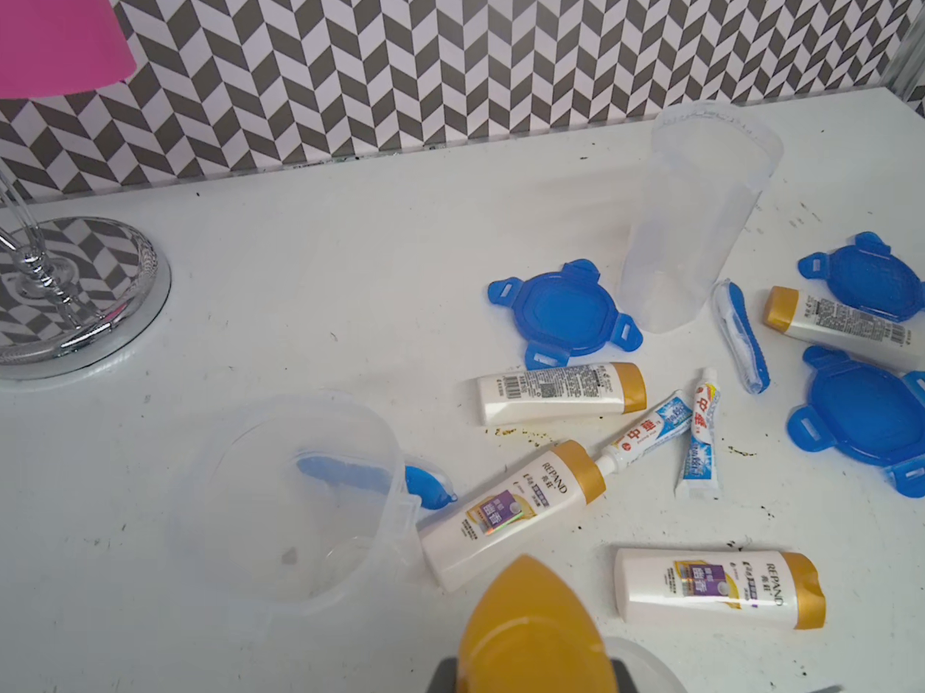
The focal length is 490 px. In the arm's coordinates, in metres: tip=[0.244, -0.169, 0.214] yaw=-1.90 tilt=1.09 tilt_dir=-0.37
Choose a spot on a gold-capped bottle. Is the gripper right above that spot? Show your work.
Gold-capped bottle: at (526, 610)
Spot straight below the gripper: (509, 676)
Offset right in the image ≈ 0.002 m
Offset up in the image ≈ 0.007 m
Image right, in the arm's axes = (cos(yaw), sin(yaw)) = (cos(-1.90), sin(-1.90)) = (-0.323, -0.946)
Image up, in the arm's axes = (-sin(yaw), cos(yaw)) = (0.946, -0.323)
Move = offset right × image right + offset up × image up = 0.002 × (-0.323, -0.946) + 0.007 × (0.946, -0.323) = (0.006, -0.004) m
Target = tip + move = (0.244, -0.169) + (0.006, -0.004) = (0.250, -0.173) m
Length of the move = √(0.006² + (-0.004)²) = 0.007 m
Lined up (within 0.02 m)? 0.007 < 0.02, so yes
